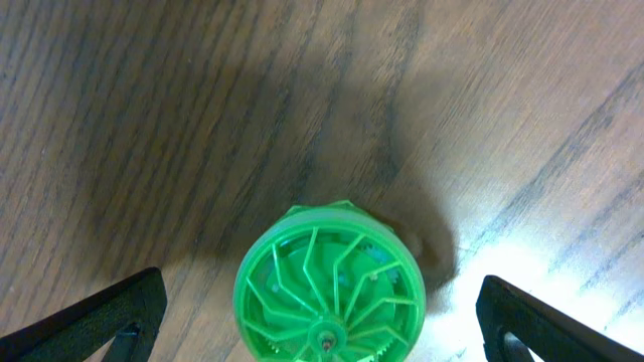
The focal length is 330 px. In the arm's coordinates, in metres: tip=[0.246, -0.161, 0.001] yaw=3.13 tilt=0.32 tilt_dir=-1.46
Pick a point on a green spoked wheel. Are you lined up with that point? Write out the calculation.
Green spoked wheel: at (330, 292)
Where the gripper would land: (318, 299)
Gap right in the picture ≈ 0.004 m
Gap up in the picture ≈ 0.008 m
Picture right, in the arm's axes = (cos(yaw), sin(yaw)) = (cos(3.13), sin(3.13)) = (-1.000, 0.012)
Picture up, in the arm's axes = (-sin(yaw), cos(yaw)) = (-0.012, -1.000)
Move = gap right × picture right + gap up × picture up = 0.004 × (-1.000, 0.012) + 0.008 × (-0.012, -1.000) = (-0.004, -0.008) m
Goal = tip + move = (0.246, -0.161) + (-0.004, -0.008) = (0.242, -0.169) m
Distance to move = √((-0.004)² + (-0.008)²) = 0.009 m
Lined up (within 0.02 m)? 0.009 < 0.02, so yes
